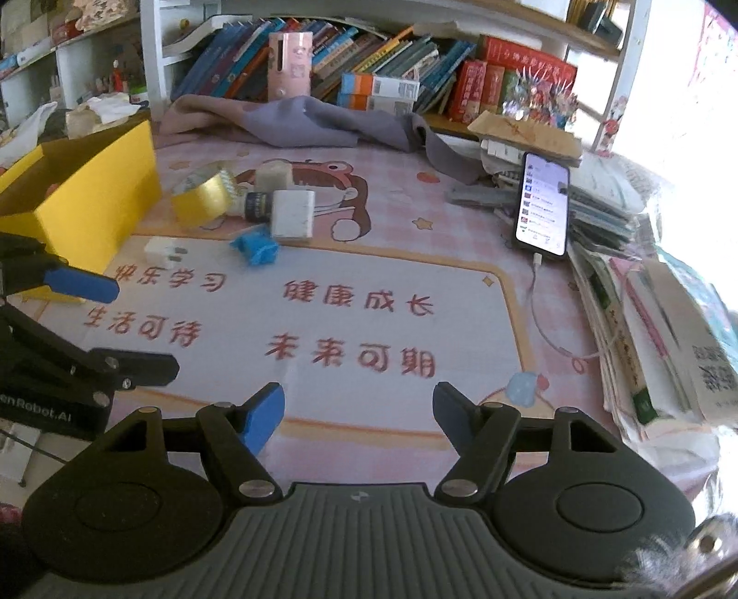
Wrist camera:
The small dark bottle at <256, 205> and the printed mat at <351, 318> sit about 17 centimetres from each other.
The distance between the lens and the bookshelf at <369, 55> is 53 centimetres.
Taking depth into account, the yellow cardboard box at <97, 203> and the small white plug at <162, 251> are 10 centimetres apart.
Measured from the camera, the printed mat at <351, 318> is 29 centimetres away.
Of the yellow cardboard box at <97, 203> and the grey cloth at <295, 122>, the one farther from the camera is the grey cloth.
